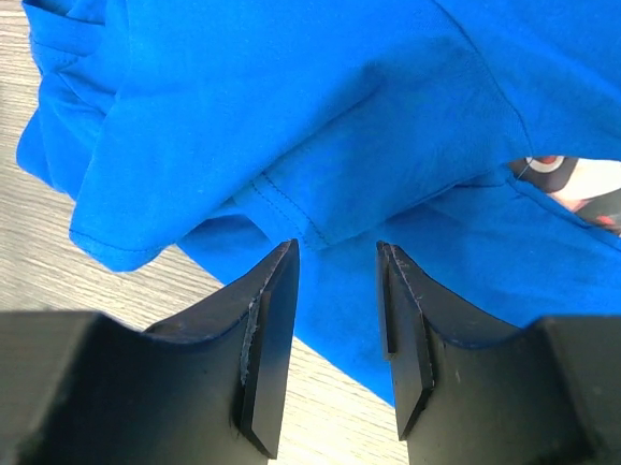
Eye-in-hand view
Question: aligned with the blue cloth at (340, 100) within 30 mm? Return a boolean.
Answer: false

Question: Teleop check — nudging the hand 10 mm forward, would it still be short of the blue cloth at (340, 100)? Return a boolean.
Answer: true

